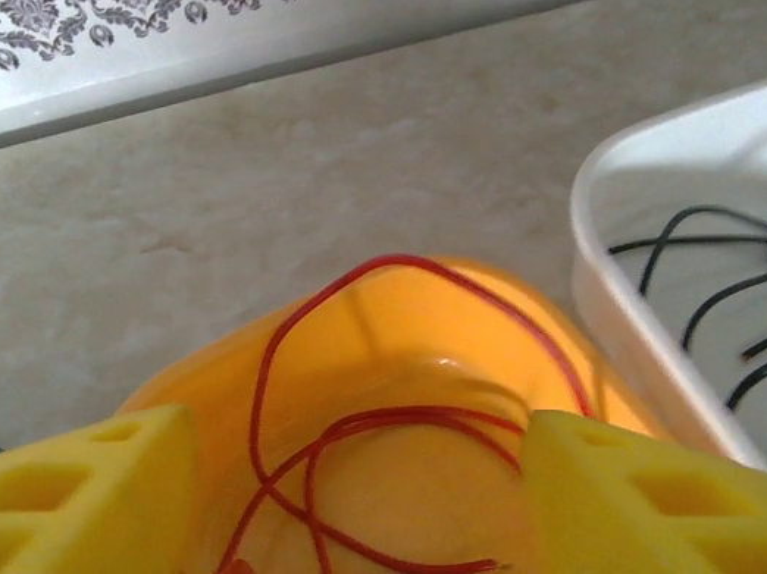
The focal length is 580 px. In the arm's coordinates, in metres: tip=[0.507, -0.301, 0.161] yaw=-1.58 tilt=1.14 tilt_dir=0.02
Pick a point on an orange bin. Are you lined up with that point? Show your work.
Orange bin: pixel (403, 338)
Going straight down, the gripper lands at: (383, 572)
Error right in the image ≈ 0.010 m
Error up in the image ≈ 0.075 m
Image right, in the arm's axes = (cos(yaw), sin(yaw)) = (cos(-1.58), sin(-1.58)) = (-0.009, -1.000)
Image up, in the arm's axes = (-sin(yaw), cos(yaw)) = (1.000, -0.009)
Move = error right * image right + error up * image up = 0.010 * (-0.009, -1.000) + 0.075 * (1.000, -0.009) = (0.075, -0.011) m
Goal = tip + move = (0.507, -0.301) + (0.075, -0.011) = (0.582, -0.312) m
Distance to move = sqrt(0.075^2 + (-0.011)^2) = 0.076 m
Lined up (within 0.02 m)? 0.076 >= 0.02, so no
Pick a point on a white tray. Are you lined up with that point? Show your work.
White tray: pixel (733, 149)
Going straight down, the gripper lands at: (383, 572)
Error right in the image ≈ 0.159 m
Error up in the image ≈ 0.153 m
Image right, in the arm's axes = (cos(yaw), sin(yaw)) = (cos(-1.58), sin(-1.58)) = (-0.009, -1.000)
Image up, in the arm's axes = (-sin(yaw), cos(yaw)) = (1.000, -0.009)
Move = error right * image right + error up * image up = 0.159 * (-0.009, -1.000) + 0.153 * (1.000, -0.009) = (0.152, -0.160) m
Goal = tip + move = (0.507, -0.301) + (0.152, -0.160) = (0.659, -0.461) m
Distance to move = sqrt(0.152^2 + (-0.160)^2) = 0.221 m
Lined up (within 0.02 m)? 0.221 >= 0.02, so no
